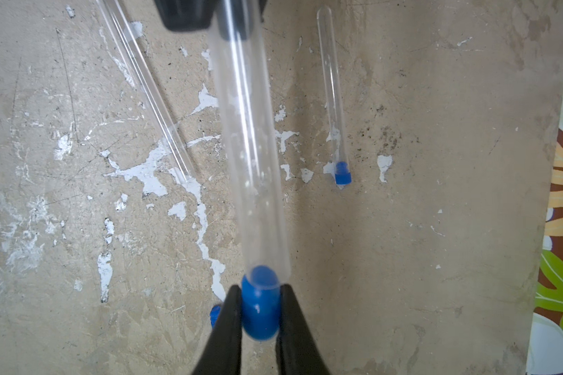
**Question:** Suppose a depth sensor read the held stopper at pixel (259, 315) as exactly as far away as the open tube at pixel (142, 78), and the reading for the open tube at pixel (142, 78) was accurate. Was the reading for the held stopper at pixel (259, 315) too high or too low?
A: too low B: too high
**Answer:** B

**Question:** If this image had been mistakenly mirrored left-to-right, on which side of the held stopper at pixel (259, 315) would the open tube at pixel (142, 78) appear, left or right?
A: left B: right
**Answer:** B

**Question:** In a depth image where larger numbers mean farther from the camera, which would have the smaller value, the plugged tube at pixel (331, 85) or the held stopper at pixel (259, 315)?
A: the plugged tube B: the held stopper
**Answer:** B

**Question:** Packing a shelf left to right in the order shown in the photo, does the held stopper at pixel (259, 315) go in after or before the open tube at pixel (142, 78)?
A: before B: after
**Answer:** B

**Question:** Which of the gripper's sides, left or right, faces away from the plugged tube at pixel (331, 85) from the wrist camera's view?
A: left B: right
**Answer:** A

